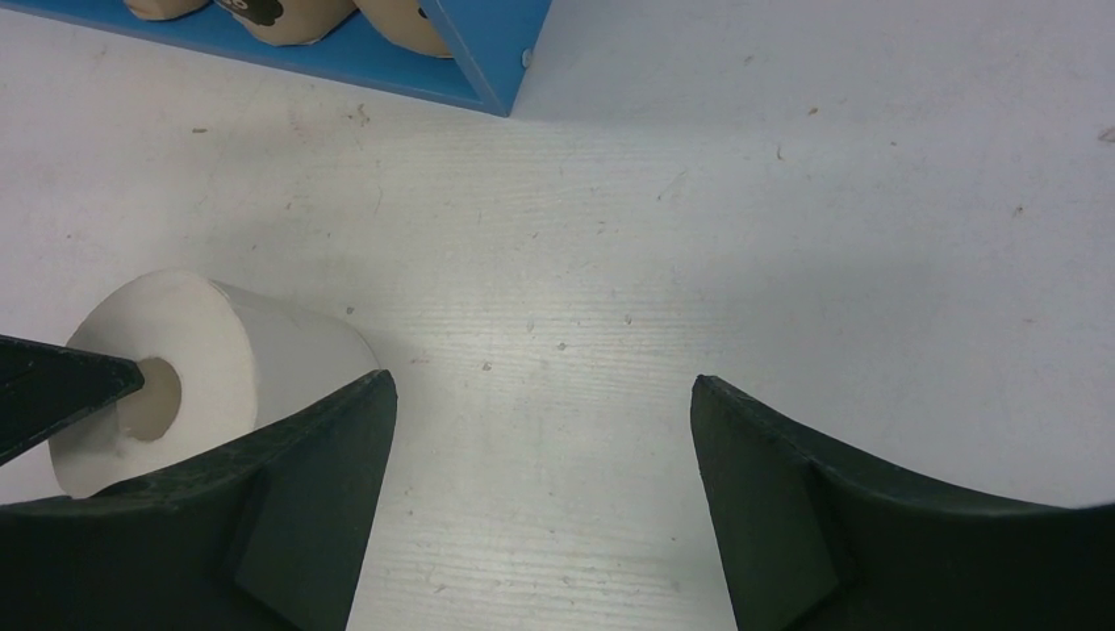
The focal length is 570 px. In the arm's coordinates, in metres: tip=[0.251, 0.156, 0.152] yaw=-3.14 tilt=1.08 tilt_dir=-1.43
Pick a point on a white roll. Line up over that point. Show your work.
White roll: pixel (242, 358)
Where the gripper would land: (617, 403)
Gap right in the image ≈ -0.140 m
Gap up in the image ≈ 0.015 m
Image right, in the arm's axes = (cos(yaw), sin(yaw)) = (cos(-3.14), sin(-3.14)) = (-1.000, -0.002)
Image up, in the arm's axes = (-sin(yaw), cos(yaw)) = (0.002, -1.000)
Move = gap right × image right + gap up × image up = -0.140 × (-1.000, -0.002) + 0.015 × (0.002, -1.000) = (0.140, -0.015) m
Target = tip + move = (0.251, 0.156) + (0.140, -0.015) = (0.391, 0.141) m
Distance to move = √(0.140² + (-0.015)²) = 0.141 m
Lined up before the move (within 0.02 m)? 0.141 ≥ 0.02, so no
